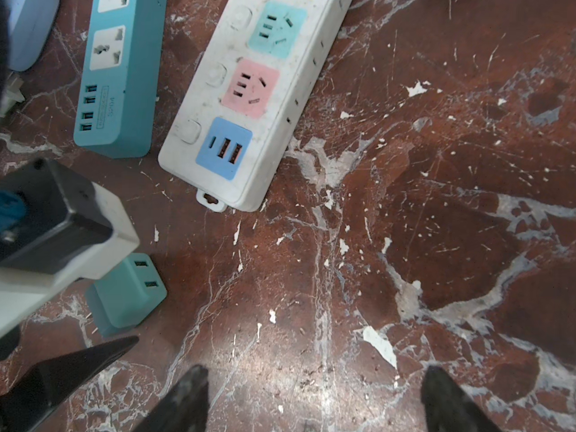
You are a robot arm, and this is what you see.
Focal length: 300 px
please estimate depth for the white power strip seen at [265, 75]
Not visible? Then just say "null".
206 millimetres
